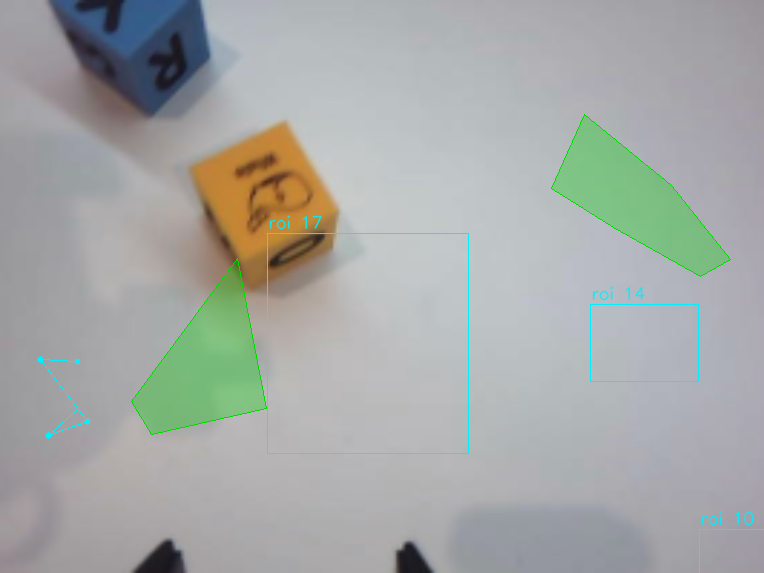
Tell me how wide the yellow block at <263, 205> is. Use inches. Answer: About 2.1 inches.
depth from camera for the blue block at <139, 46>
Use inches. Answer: Around 11.4 inches.
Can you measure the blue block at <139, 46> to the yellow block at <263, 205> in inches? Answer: About 3.8 inches apart.
